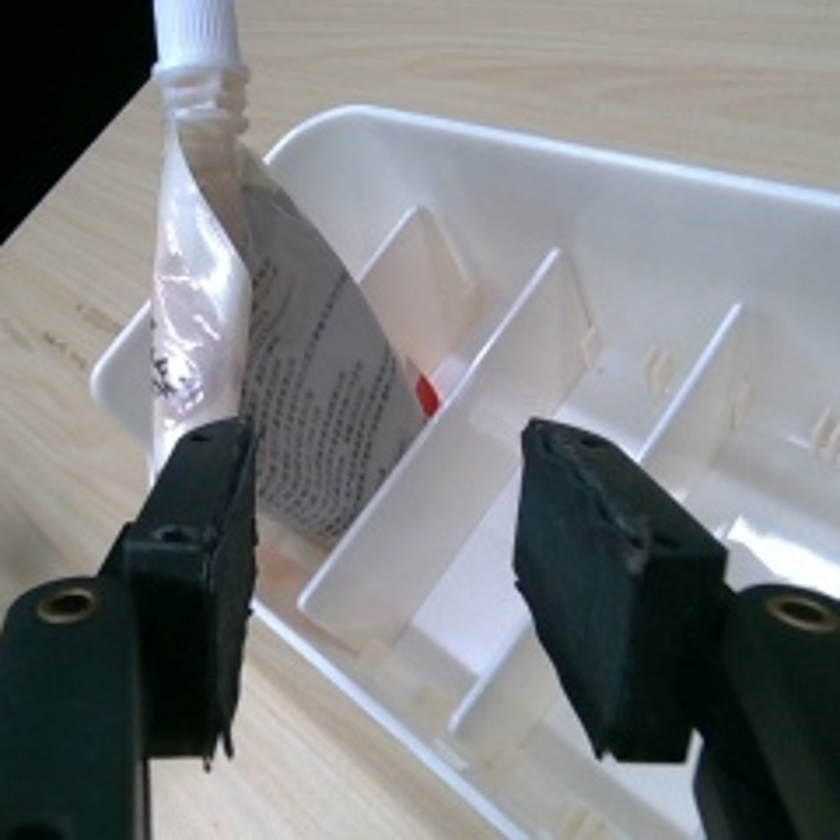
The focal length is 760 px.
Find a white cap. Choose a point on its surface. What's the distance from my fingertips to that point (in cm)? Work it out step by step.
Where the fingertips would meet: pixel (374, 464), depth ≈ 11.2 cm
White cap: pixel (208, 43), depth ≈ 15.0 cm
Ahead = object depth - fingertip depth = 15.0 - 11.2 = 3.8 cm
Right of the fingertips ≈ -3.0 cm
Down from the fingertips ≈ -8.1 cm
Total distance = sqrt(ahead^2 + right^2 + down^2) = sqrt(3.8^2 + (-3.0)^2 + (-8.1)^2) = 9.4 cm
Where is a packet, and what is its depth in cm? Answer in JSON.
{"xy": [271, 348], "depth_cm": 18.5}
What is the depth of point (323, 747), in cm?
24.0
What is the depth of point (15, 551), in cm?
35.0
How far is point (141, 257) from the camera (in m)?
0.414
